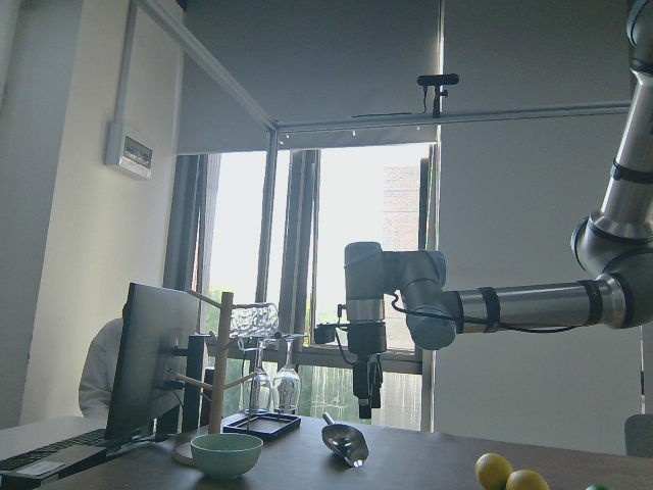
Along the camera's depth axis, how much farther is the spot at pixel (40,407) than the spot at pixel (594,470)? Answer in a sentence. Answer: Seen from the camera, the spot at pixel (40,407) lies further off than the spot at pixel (594,470) by about 3.7 feet.
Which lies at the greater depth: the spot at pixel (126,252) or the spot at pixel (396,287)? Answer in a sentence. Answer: Measured from the camera, the farther of the spot at pixel (126,252) and the spot at pixel (396,287) is the spot at pixel (126,252).
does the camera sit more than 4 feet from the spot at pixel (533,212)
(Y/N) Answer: Y
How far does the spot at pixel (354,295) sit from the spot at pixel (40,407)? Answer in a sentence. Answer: The real-world distance between the spot at pixel (40,407) and the spot at pixel (354,295) is approximately 6.6 feet.
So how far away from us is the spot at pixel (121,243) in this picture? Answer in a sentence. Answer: The spot at pixel (121,243) appears at a camera distance of 8.9 feet.
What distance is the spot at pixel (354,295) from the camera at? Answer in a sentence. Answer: The distance between the camera and the spot at pixel (354,295) comes out to 2.8 feet.
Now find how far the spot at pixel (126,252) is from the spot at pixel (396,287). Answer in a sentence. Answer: Measured point to point, the spot at pixel (396,287) and the spot at pixel (126,252) are 7.5 feet apart.
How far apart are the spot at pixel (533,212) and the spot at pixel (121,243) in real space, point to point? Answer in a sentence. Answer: The spot at pixel (533,212) and the spot at pixel (121,243) sit about 7.3 feet from each other.
